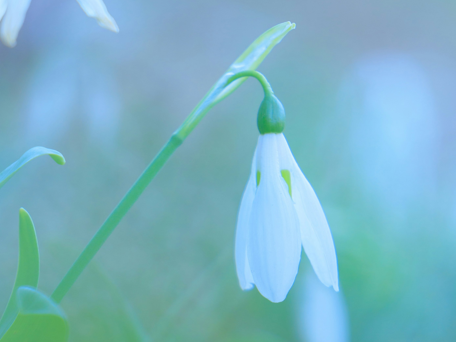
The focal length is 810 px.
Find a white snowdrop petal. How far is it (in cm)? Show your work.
Pixel: (272, 228)
Endpoints: (268, 134), (275, 302)
Size in pixels = sqrt((275 - 268)^2 + (302 - 134)^2) = 168 px
True size ≈ 2.4 cm
Distance from the camera = focal length * true size / size in pixels = 810 * 2.4 / 168 = 11.6 cm
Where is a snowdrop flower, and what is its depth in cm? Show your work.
Pixel: (278, 214)
Endpoints: (263, 76), (286, 295)
Size in pixels = sqrt((286 - 263)^2 + (295 - 76)^2) = 220 px
True size ≈ 3.2 cm
Distance from the camera = focal length * true size / size in pixels = 810 * 3.2 / 220 = 11.8 cm
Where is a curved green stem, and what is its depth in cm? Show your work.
Pixel: (177, 141)
Endpoints: (51, 296), (283, 22)
Size in pixels = sqrt((283 - 51)^2 + (296 - 22)^2) = 359 px
True size ≈ 5.3 cm
Distance from the camera = focal length * true size / size in pixels = 810 * 5.3 / 359 = 12.0 cm
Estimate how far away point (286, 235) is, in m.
0.117
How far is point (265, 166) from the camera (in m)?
0.119
